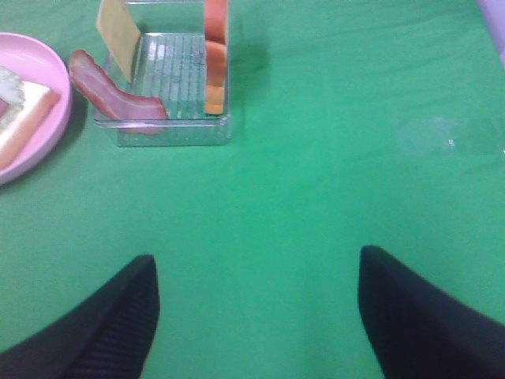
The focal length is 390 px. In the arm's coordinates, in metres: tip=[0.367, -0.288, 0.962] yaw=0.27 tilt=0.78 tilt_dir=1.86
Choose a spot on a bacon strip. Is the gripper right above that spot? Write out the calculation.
Bacon strip: pixel (110, 95)
Where the gripper would land: (251, 325)
Gap right in the image ≈ -0.140 m
Gap up in the image ≈ 0.217 m
Image right, in the arm's axes = (cos(yaw), sin(yaw)) = (cos(0.27), sin(0.27)) = (0.964, 0.267)
Image up, in the arm's axes = (-sin(yaw), cos(yaw)) = (-0.267, 0.964)
Move = gap right × image right + gap up × image up = -0.140 × (0.964, 0.267) + 0.217 × (-0.267, 0.964) = (-0.193, 0.172) m
New position = tip + move = (0.367, -0.288) + (-0.193, 0.172) = (0.174, -0.116) m
Distance to move = √((-0.193)² + 0.172²) = 0.259 m
Lined up (within 0.02 m)? 0.259 ≥ 0.02, so no
